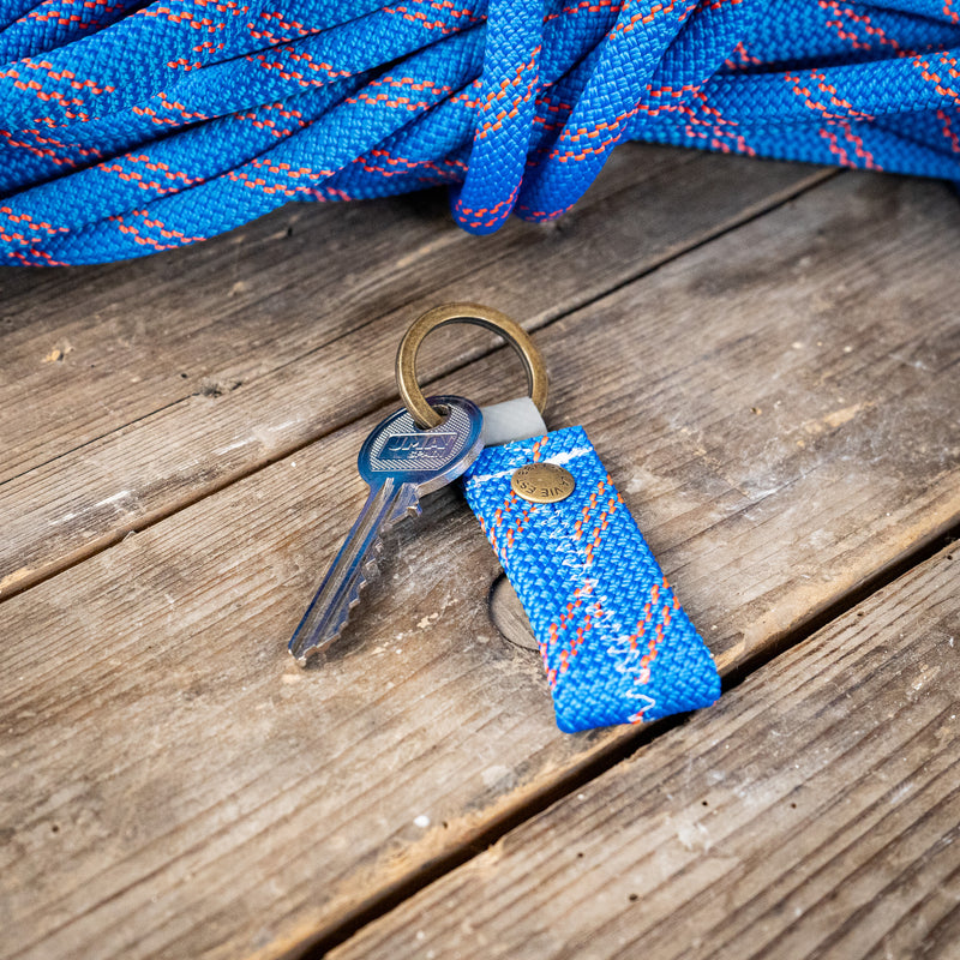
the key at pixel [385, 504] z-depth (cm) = 24.4
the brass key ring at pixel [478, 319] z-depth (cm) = 25.6
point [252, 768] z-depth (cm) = 22.4
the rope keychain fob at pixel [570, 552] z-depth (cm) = 23.6
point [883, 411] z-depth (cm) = 27.5
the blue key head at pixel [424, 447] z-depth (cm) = 24.7
